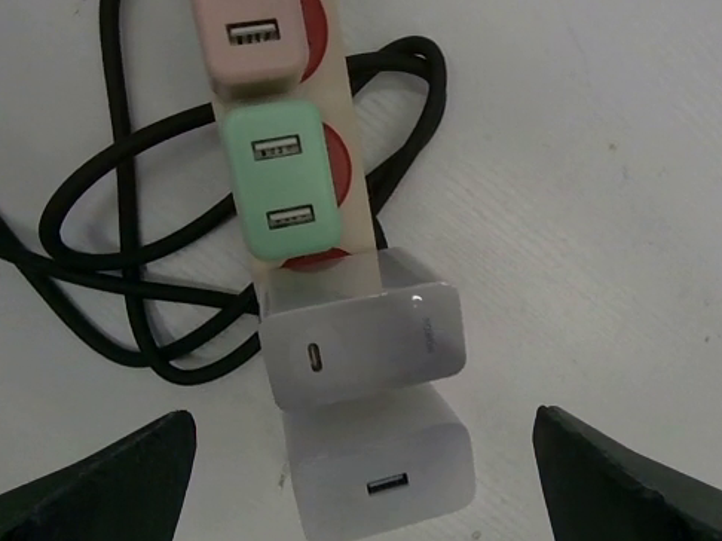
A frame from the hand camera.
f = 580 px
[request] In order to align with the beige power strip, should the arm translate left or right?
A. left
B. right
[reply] A
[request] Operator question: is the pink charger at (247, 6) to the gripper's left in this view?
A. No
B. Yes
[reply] B
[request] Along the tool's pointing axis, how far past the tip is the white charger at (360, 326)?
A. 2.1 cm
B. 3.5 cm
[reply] A
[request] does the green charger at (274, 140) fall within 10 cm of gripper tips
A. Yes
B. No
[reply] A
